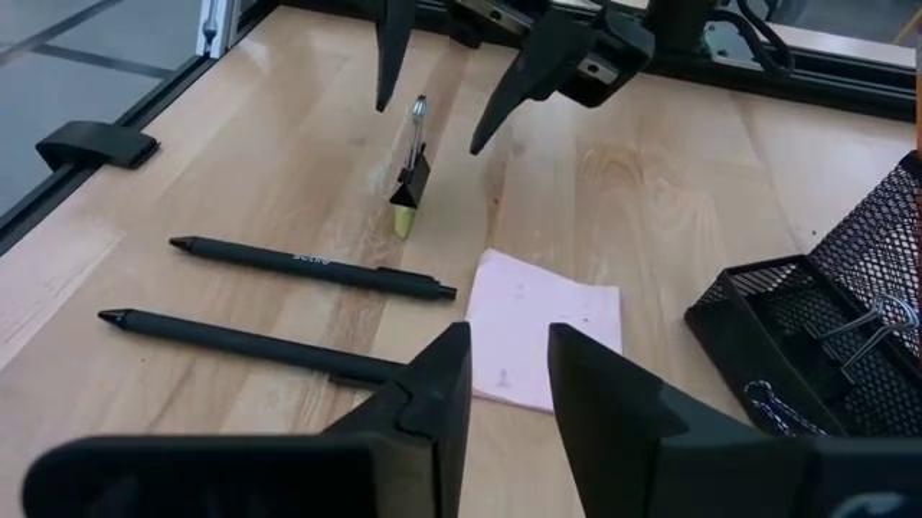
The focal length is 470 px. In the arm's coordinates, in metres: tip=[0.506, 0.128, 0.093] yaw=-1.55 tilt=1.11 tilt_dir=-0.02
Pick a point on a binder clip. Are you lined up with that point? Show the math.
Binder clip: at (414, 173)
Where the gripper would land if lowered straight down: (468, 477)
Error right in the image: about -0.031 m
Error up in the image: about 0.136 m
Image right, in the arm's axes = (cos(yaw), sin(yaw)) = (cos(-1.55), sin(-1.55)) = (0.021, -1.000)
Image up, in the arm's axes = (-sin(yaw), cos(yaw)) = (1.000, 0.021)
Move = error right * image right + error up * image up = -0.031 * (0.021, -1.000) + 0.136 * (1.000, 0.021) = (0.135, 0.034) m
New position = tip + move = (0.506, 0.128) + (0.135, 0.034) = (0.641, 0.162) m
Length of the move = sqrt(0.135^2 + 0.034^2) = 0.139 m
Lined up (within 0.02 m)? 0.139 >= 0.02, so no
